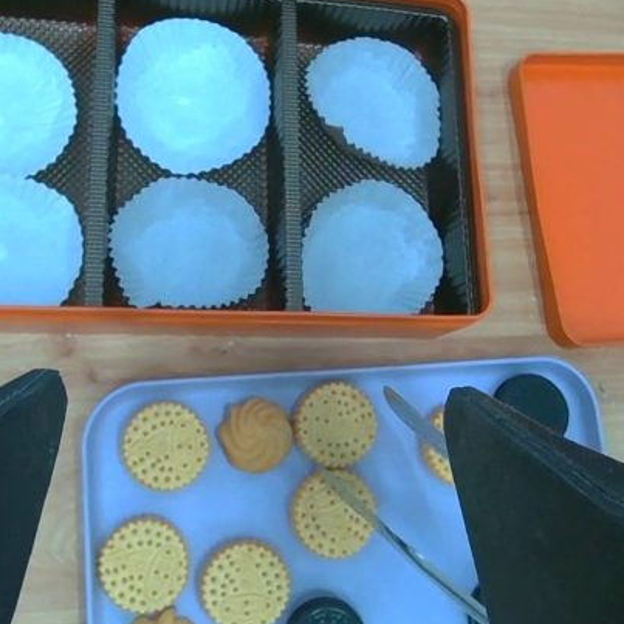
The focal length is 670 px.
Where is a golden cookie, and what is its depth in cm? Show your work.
Location: (163, 443)
Opposite edges: (134, 476), (196, 415)
Apparent span = √((196 − 134)² + (476 − 415)²) = 87 px
Real span ≈ 4.6 cm
Distance from the camera = focal length × real span ÷ apparent span = 670 × 4.6 ÷ 87 = 35.4 cm
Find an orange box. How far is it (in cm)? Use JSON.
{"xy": [76, 2], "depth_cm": 38.4}
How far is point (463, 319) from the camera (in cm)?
35.5
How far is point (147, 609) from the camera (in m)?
0.342
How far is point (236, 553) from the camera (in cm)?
35.6
